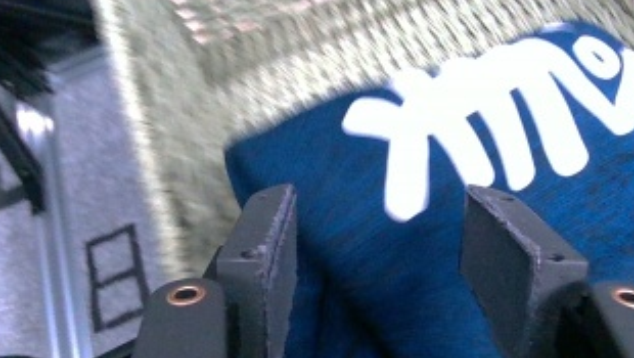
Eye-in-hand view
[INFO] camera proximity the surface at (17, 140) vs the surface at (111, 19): The surface at (111, 19)
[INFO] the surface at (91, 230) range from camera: 40.8 in
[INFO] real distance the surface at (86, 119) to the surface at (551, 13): 45.3 in
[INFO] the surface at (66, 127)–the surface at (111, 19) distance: 45.4 in
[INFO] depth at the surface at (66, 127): 45.5 in
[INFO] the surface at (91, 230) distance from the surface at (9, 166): 11.8 in
